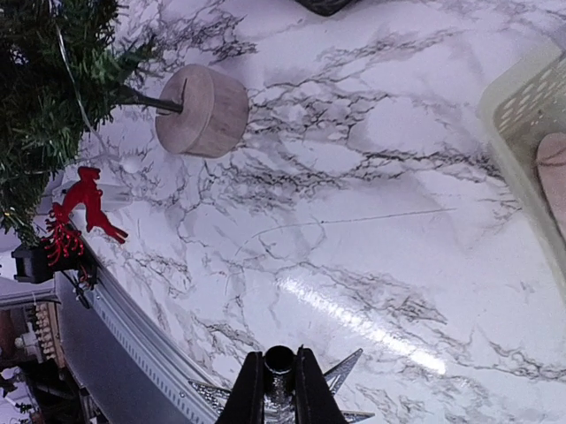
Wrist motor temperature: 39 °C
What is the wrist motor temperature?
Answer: The wrist motor temperature is 39 °C.
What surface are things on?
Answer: They are on a shiny white surface with a marble look.
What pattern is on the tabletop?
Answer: Grey marble veining
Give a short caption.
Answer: Gripper above a festive tabletop
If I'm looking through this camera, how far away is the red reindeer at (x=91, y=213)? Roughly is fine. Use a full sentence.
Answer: The camera's distance to the red reindeer at (x=91, y=213) comes out to 21 cm.
